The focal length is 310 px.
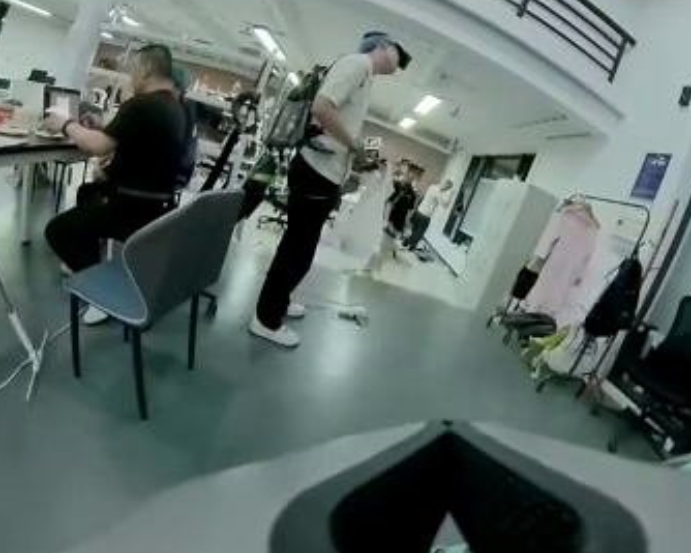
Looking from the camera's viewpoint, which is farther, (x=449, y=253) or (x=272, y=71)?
(x=449, y=253)

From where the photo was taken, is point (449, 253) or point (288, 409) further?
point (449, 253)

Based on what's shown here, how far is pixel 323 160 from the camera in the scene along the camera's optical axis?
1.429 metres

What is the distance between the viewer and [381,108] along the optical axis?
5183 millimetres

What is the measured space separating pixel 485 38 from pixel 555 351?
2.838 m

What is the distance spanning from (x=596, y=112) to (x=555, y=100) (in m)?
0.557

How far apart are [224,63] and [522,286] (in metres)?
3.571

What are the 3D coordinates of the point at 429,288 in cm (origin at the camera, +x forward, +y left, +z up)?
(380.2, -102.7, -16.0)

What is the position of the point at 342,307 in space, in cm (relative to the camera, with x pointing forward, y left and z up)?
(253.8, 2.9, -24.6)

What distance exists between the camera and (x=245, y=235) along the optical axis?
3.551m

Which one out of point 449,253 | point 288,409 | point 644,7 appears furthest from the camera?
point 449,253

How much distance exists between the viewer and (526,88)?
2.558 m

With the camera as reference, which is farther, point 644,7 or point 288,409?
point 644,7

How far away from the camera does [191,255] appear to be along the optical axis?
970mm

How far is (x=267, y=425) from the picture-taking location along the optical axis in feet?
4.067

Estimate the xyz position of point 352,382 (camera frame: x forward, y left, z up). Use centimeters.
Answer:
(165.5, -2.2, -56.0)

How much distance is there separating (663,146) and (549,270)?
1.694 metres

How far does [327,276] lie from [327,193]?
1.707 m

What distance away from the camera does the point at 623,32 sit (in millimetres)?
1950

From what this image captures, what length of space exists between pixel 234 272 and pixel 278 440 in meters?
1.630

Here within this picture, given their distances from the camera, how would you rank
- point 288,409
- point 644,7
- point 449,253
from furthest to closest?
point 449,253 → point 644,7 → point 288,409

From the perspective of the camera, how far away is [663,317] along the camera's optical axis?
1840mm

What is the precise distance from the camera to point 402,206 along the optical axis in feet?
12.874
